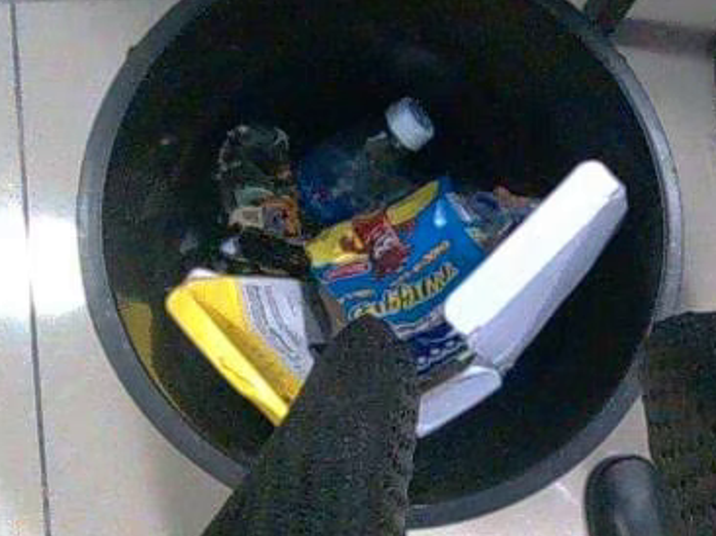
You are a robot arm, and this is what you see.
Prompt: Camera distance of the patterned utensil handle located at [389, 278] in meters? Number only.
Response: patterned utensil handle not visible

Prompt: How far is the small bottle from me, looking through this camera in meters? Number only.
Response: 0.519

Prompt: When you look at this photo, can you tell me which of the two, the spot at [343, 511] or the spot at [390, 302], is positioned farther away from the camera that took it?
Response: spot at [390, 302]

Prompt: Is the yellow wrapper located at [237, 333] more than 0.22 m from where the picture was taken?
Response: yes

